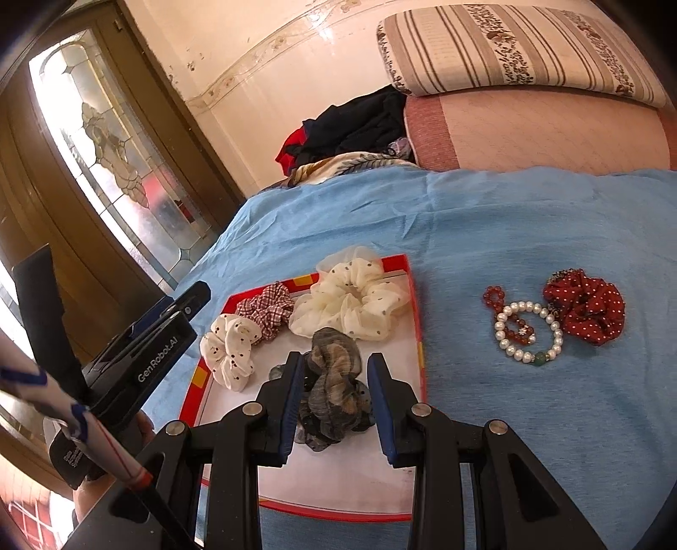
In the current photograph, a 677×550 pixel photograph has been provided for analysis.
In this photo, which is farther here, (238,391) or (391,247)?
(391,247)

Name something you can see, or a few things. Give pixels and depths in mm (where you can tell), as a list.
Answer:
- red plaid scrunchie (267,307): 318 mm
- red-rimmed white tray (384,367): 104 mm
- red bead bracelet (495,296)
- red dotted scrunchie (586,307)
- grey-brown scrunchie (334,381): 163 mm
- cream dotted scrunchie (351,307): 262 mm

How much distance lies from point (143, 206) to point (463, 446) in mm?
1110

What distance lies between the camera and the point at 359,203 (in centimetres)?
48.5

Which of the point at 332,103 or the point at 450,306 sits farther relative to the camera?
the point at 332,103

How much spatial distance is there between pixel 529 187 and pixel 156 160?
1.199m

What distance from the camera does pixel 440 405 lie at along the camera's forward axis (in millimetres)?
185

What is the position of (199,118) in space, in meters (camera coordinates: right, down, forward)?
(-0.613, -0.791, 0.868)

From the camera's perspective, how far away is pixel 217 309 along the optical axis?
43.2cm

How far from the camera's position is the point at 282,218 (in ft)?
1.918

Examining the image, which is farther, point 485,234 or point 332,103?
point 332,103

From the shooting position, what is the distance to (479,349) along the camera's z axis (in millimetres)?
203

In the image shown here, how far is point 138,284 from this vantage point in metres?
0.761

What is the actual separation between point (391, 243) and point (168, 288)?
2.953 ft

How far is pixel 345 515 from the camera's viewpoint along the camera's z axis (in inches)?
5.27

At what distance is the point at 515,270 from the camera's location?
0.231 m

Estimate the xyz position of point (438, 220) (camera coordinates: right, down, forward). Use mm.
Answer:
(149, -103, 339)

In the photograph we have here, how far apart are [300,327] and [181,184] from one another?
993mm
